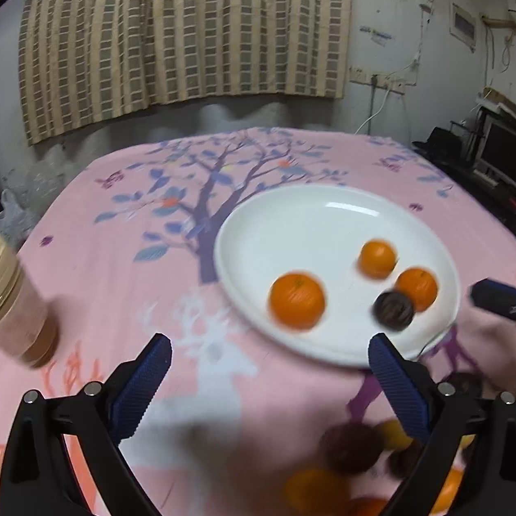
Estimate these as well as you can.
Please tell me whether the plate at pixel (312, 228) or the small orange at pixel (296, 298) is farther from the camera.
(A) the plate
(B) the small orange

(A) the plate

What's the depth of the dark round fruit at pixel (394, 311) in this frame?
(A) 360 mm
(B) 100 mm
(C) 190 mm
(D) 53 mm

(C) 190 mm

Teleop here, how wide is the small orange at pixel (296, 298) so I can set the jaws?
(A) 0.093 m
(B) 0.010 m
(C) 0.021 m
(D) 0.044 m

(D) 0.044 m

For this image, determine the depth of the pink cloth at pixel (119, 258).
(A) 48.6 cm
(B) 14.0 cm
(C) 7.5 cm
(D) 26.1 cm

(D) 26.1 cm

